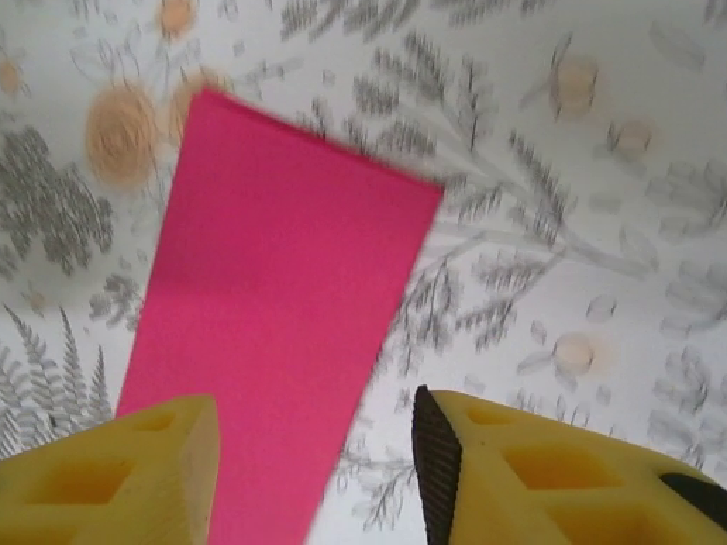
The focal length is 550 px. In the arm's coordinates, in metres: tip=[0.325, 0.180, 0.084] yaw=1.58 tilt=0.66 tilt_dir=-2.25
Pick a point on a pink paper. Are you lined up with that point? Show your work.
Pink paper: pixel (290, 238)
Where the gripper would land if it went straight down: (447, 322)
Error right in the image: about -0.051 m
Error up in the image: about 0.022 m
Image right, in the arm's axes = (cos(yaw), sin(yaw)) = (cos(1.58), sin(1.58)) = (-0.009, 1.000)
Image up, in the arm's axes = (-sin(yaw), cos(yaw)) = (-1.000, -0.009)
Move = error right * image right + error up * image up = -0.051 * (-0.009, 1.000) + 0.022 * (-1.000, -0.009) = (-0.022, -0.051) m
Goal = tip + move = (0.325, 0.180) + (-0.022, -0.051) = (0.303, 0.129) m
Length of the move = sqrt((-0.022)^2 + (-0.051)^2) = 0.056 m
Lined up (within 0.02 m)? 0.056 >= 0.02, so no
